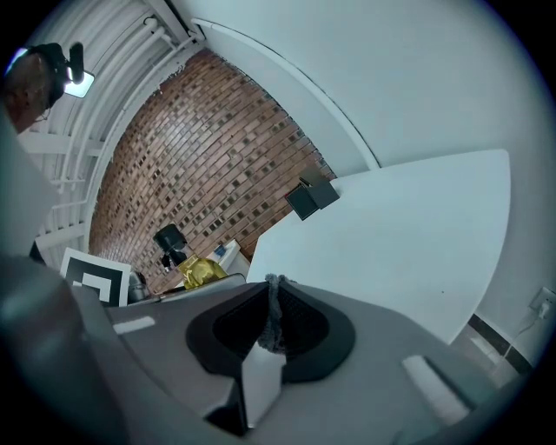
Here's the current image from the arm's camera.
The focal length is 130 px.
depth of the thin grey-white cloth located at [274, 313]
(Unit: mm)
95 mm
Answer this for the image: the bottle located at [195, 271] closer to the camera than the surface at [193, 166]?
yes
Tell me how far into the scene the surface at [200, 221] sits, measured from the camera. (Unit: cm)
87.0 cm
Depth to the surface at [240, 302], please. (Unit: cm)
7.0 cm
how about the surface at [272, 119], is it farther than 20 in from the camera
yes
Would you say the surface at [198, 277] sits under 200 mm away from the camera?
yes
